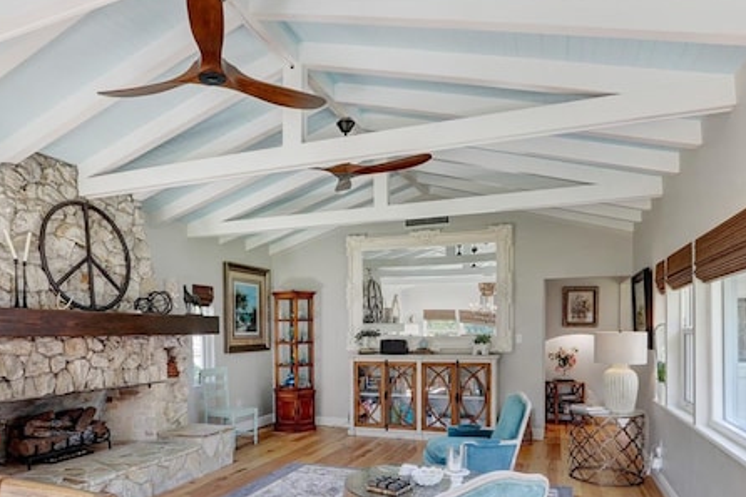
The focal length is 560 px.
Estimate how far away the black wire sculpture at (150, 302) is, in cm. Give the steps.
Endpoints: (133, 302), (172, 302)
Physical span ≈ 37.3 cm
Apparent span = 172 − 133 = 39 px
Distance = focal length × physical span ÷ apparent span = 560 × 37.3 ÷ 39 = 535.6 cm
